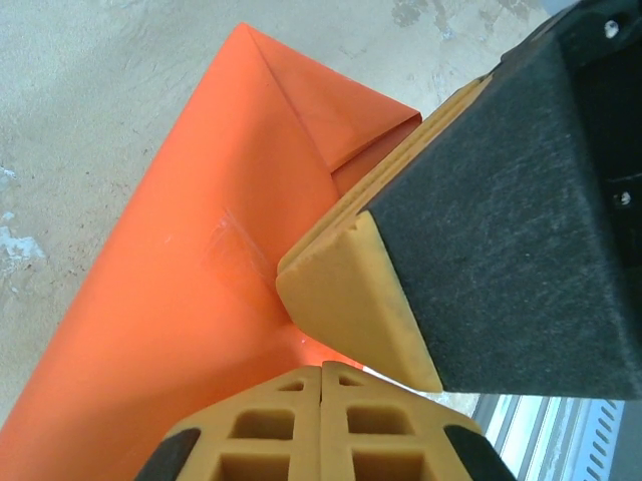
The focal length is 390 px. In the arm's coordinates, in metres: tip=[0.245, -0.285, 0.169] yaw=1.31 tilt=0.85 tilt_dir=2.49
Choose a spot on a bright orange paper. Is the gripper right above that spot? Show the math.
Bright orange paper: pixel (177, 323)
Where the gripper would land: (320, 380)
Error right in the picture ≈ -0.034 m
Error up in the picture ≈ 0.012 m
Picture right, in the arm's axes = (cos(yaw), sin(yaw)) = (cos(1.31), sin(1.31)) = (0.258, 0.966)
Picture up, in the arm's axes = (-sin(yaw), cos(yaw)) = (-0.966, 0.258)
Move = error right × picture right + error up × picture up = -0.034 × (0.258, 0.966) + 0.012 × (-0.966, 0.258) = (-0.020, -0.030) m
Target = tip + move = (0.245, -0.285) + (-0.020, -0.030) = (0.225, -0.315) m
Distance to move = √((-0.020)² + (-0.030)²) = 0.036 m
Lined up (within 0.02 m)? 0.036 ≥ 0.02, so no
